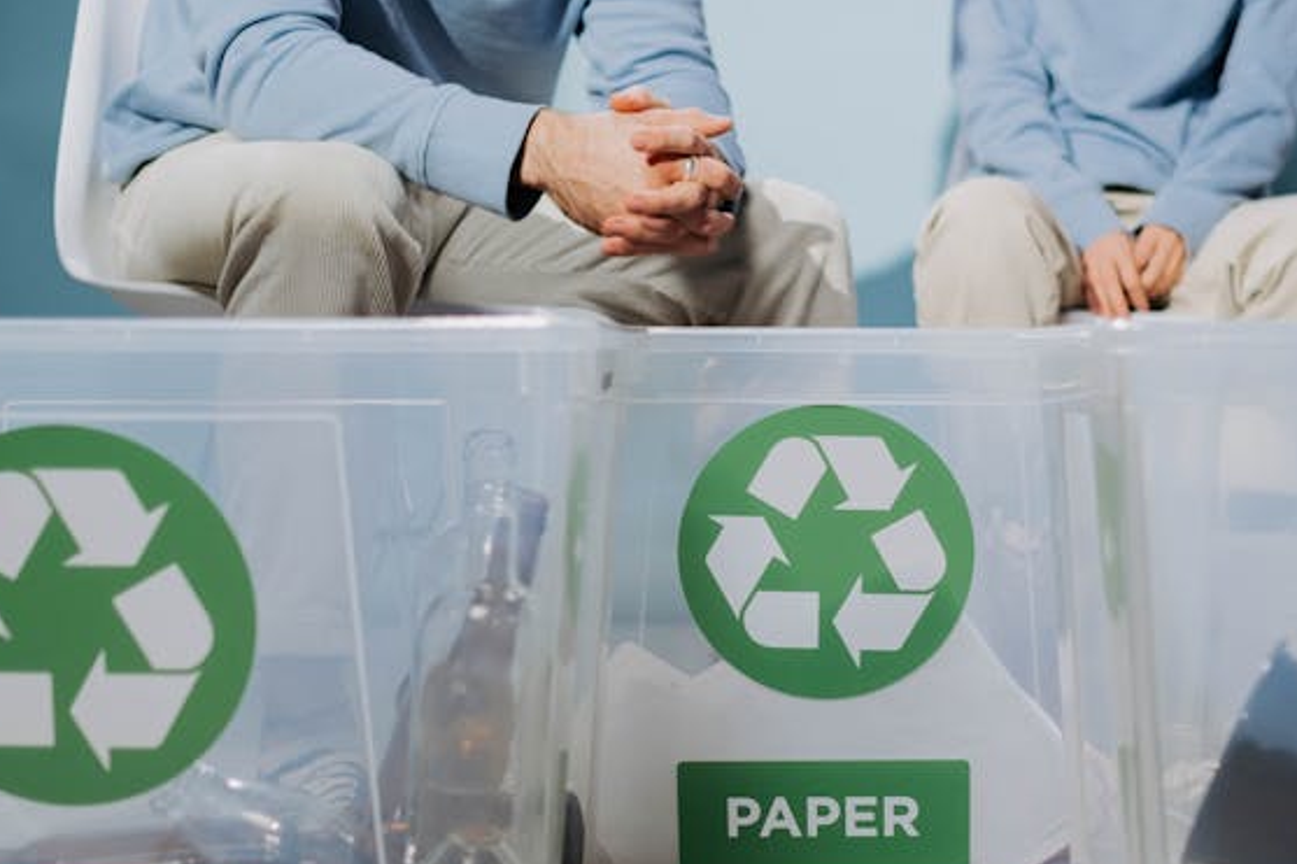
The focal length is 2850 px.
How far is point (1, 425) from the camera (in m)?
1.55
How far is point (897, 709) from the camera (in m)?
1.83
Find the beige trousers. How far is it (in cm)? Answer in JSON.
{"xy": [450, 241], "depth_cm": 226.9}
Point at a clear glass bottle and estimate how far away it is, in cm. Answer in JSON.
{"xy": [466, 692], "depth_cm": 157.4}
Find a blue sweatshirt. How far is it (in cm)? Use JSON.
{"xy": [1130, 31], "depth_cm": 300.0}
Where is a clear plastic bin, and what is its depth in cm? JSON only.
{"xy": [837, 632], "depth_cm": 182.1}
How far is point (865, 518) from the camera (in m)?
1.81
